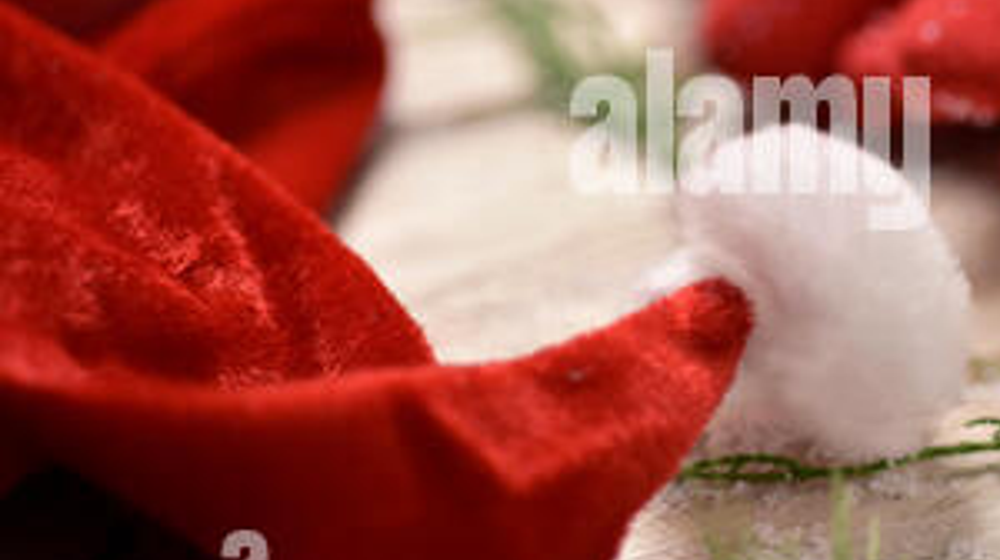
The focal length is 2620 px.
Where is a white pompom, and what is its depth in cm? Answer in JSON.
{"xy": [825, 295], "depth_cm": 37.6}
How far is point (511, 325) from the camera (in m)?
0.433
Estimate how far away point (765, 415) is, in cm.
39.3
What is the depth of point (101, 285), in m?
0.369
